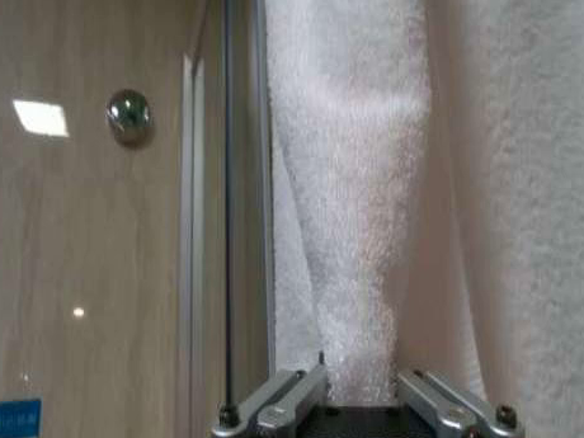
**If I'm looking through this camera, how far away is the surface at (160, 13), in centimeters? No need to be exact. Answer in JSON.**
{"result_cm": 101}

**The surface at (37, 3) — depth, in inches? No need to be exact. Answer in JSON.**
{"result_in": 37}

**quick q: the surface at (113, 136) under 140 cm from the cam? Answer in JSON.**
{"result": true}

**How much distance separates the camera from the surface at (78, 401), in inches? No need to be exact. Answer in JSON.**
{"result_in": 32}

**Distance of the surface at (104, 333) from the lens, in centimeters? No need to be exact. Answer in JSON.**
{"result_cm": 83}

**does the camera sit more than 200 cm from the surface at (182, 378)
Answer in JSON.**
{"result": false}

